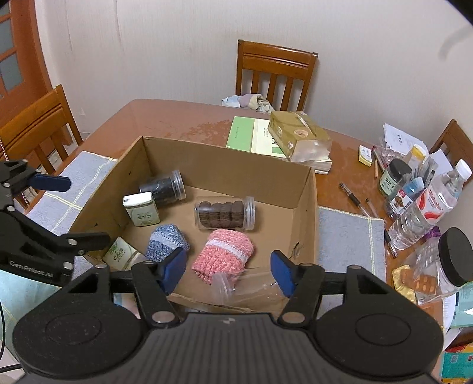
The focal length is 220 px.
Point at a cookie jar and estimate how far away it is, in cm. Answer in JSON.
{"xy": [225, 213], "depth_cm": 33.5}
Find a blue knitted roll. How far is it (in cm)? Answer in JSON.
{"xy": [165, 241], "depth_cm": 29.4}
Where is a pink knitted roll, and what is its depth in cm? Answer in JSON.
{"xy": [223, 254], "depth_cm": 29.5}
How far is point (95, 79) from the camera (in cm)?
121.4
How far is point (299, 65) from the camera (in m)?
0.857
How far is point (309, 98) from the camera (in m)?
1.023
